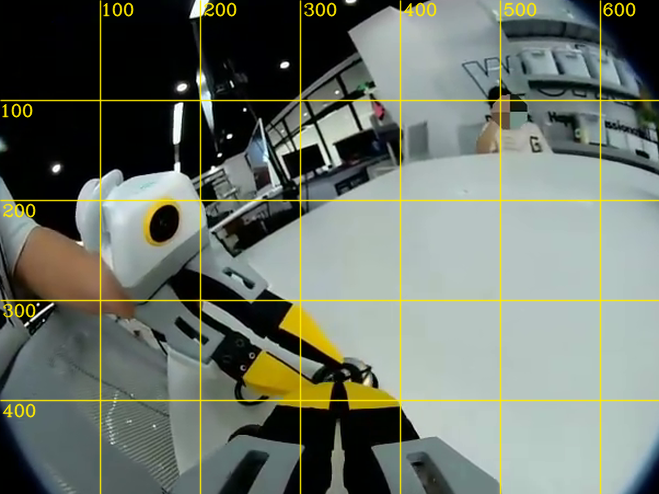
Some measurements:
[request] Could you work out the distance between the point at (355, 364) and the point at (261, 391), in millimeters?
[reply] 61
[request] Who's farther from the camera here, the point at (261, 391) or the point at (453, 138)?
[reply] point at (453, 138)
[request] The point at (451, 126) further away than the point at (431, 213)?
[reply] Yes.
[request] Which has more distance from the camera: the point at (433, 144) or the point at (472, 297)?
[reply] point at (433, 144)
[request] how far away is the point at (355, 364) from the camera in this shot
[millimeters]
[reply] 129
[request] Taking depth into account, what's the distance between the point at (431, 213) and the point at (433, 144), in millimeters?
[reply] 1919
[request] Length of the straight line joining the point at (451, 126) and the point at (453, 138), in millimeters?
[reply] 115
